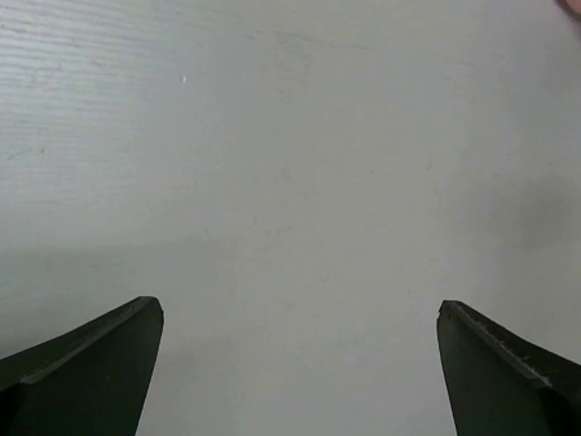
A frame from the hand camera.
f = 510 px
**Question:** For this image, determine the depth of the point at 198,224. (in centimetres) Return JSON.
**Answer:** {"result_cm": 29.9}

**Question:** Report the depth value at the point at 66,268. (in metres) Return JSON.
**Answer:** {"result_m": 0.259}

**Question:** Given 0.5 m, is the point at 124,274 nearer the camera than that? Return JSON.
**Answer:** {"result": true}

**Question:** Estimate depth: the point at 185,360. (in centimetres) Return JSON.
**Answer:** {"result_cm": 29.8}

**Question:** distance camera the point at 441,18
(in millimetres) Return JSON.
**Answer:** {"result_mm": 417}

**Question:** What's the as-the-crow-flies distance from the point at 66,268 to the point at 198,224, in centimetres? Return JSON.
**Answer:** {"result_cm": 7.5}

